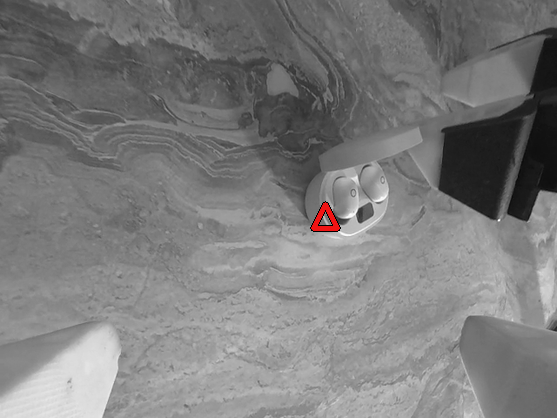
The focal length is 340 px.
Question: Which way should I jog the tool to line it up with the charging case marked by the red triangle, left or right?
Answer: Right.

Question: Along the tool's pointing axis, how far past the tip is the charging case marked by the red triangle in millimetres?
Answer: About 87mm.

